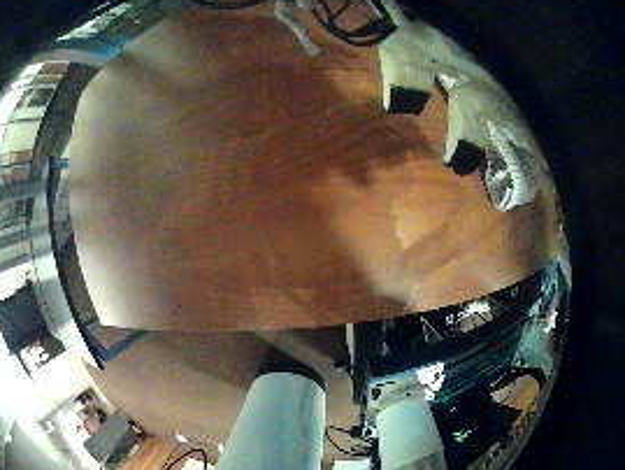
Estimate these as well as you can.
[INFO] nearest pick (the point at (333, 129), the point at (335, 412)): the point at (333, 129)
[INFO] the point at (117, 222) distance from viewpoint: 12.9 cm
[INFO] depth at the point at (396, 359): 22.6 cm
[INFO] depth at the point at (175, 287): 13.5 cm
[INFO] depth of the point at (166, 159): 12.8 cm
[INFO] camera range to the point at (196, 129): 12.8 cm
